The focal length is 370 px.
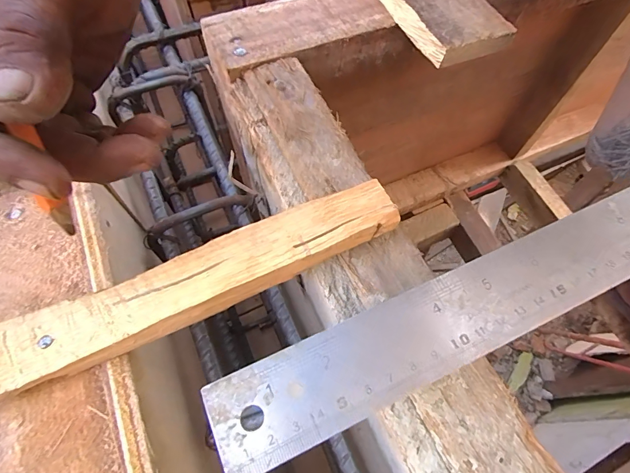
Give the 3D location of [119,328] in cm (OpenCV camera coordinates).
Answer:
(-8.7, 4.1, 17.2)

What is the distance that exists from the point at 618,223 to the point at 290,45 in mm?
243

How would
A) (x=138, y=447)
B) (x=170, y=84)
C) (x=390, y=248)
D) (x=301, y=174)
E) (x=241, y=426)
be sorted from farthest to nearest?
(x=170, y=84) → (x=301, y=174) → (x=390, y=248) → (x=138, y=447) → (x=241, y=426)

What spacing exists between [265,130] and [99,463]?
20.0 cm

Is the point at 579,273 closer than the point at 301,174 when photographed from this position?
Yes

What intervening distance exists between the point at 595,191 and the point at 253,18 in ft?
6.168

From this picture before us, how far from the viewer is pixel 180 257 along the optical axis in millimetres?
189

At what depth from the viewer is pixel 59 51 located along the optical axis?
12.8 cm

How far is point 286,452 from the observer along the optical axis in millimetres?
134

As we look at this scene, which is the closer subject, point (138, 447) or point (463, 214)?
point (138, 447)

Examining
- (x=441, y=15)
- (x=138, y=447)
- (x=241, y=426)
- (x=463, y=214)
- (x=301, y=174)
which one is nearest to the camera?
(x=241, y=426)

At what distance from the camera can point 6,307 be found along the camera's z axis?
196 millimetres

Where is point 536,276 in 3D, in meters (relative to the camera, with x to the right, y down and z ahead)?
(0.097, 0.017, 0.155)

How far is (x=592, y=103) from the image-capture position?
73.2 cm

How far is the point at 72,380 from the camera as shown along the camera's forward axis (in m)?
0.178

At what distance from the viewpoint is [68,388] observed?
0.581 ft

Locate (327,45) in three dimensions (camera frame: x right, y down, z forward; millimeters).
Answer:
(10, -149, 287)

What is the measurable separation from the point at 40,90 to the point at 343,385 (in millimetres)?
143

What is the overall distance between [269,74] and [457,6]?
0.517ft

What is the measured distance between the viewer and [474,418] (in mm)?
164

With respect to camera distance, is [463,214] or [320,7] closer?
[320,7]

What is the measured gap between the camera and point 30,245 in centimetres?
21.2

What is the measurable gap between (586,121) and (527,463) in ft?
2.723
